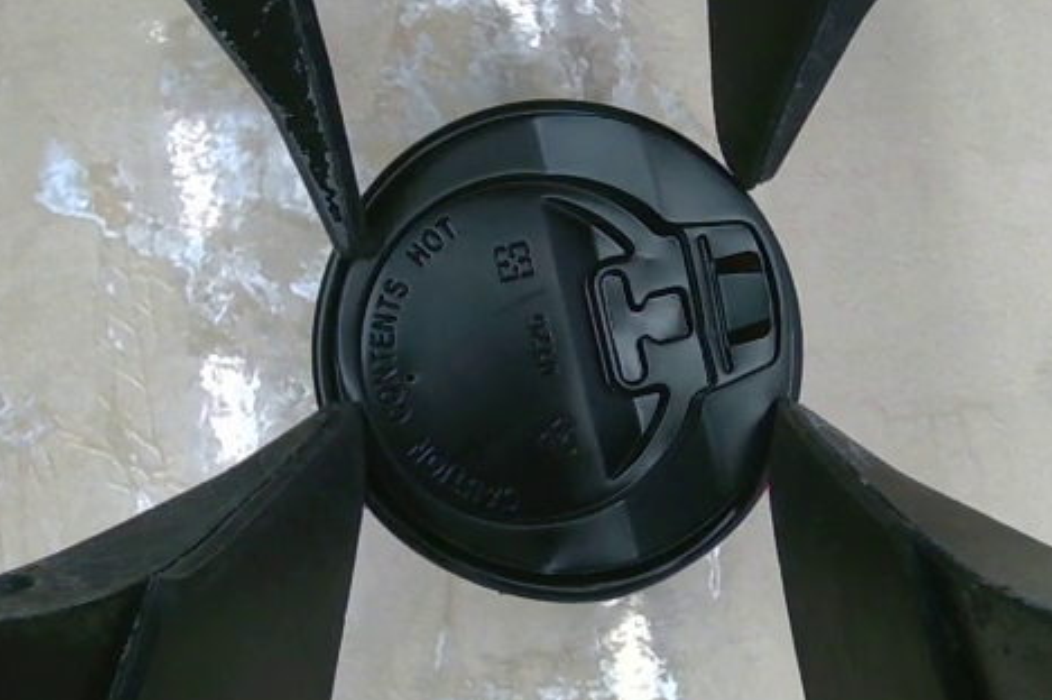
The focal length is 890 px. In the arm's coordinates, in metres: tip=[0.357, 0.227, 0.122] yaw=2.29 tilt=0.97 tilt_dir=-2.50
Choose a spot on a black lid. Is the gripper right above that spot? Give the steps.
Black lid: pixel (566, 346)
Spot straight below the gripper: (566, 422)
Offset right in the picture ~ 0.000 m
Offset up in the picture ~ 0.012 m
Picture right, in the arm's axes = (cos(yaw), sin(yaw)) = (cos(2.29), sin(2.29)) = (-0.659, 0.752)
Picture up, in the arm's axes = (-sin(yaw), cos(yaw)) = (-0.752, -0.659)
Move = offset right * picture right + offset up * picture up = 0.000 * (-0.659, 0.752) + 0.012 * (-0.752, -0.659) = (-0.009, -0.008) m
Goal = tip + move = (0.357, 0.227) + (-0.009, -0.008) = (0.348, 0.219) m
Distance to move = sqrt((-0.009)**2 + (-0.008)**2) = 0.012 m
Lined up (within 0.02 m)? 0.012 < 0.02, so yes
